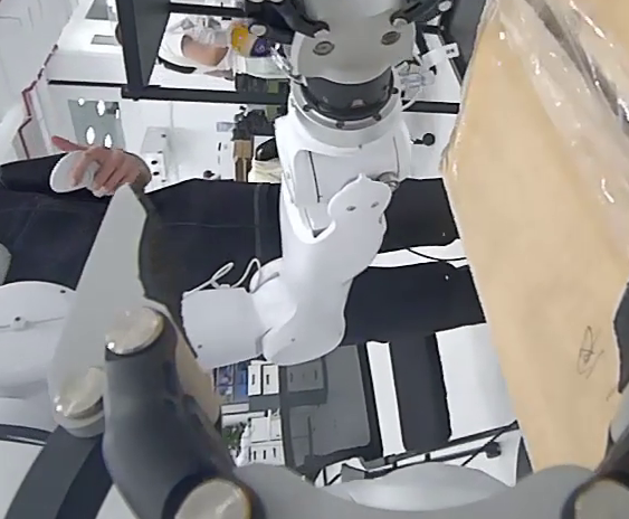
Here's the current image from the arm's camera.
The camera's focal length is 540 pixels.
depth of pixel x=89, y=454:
8.7 cm
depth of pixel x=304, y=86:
35.3 cm
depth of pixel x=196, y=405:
8.2 cm
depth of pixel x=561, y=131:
15.6 cm
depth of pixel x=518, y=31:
17.3 cm
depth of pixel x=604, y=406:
15.2 cm
